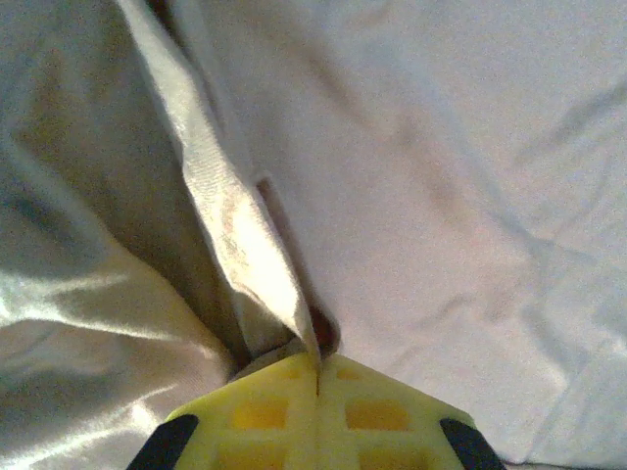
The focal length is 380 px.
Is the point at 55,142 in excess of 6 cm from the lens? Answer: Yes
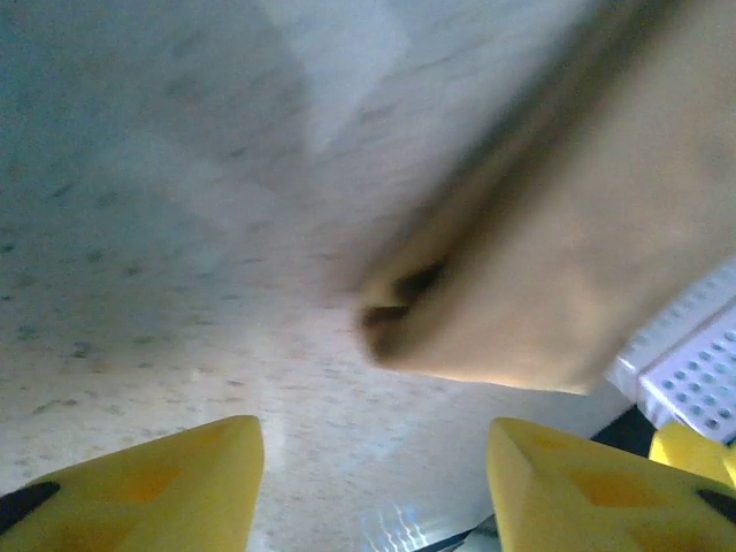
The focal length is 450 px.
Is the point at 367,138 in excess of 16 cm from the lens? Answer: No
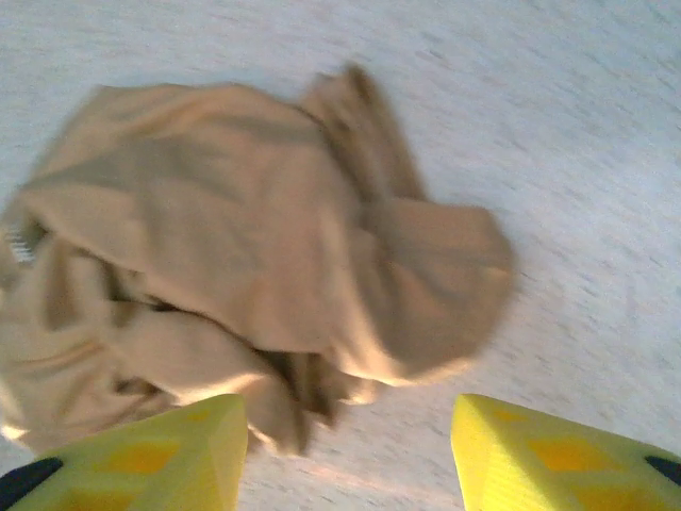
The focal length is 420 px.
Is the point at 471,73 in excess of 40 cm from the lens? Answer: No
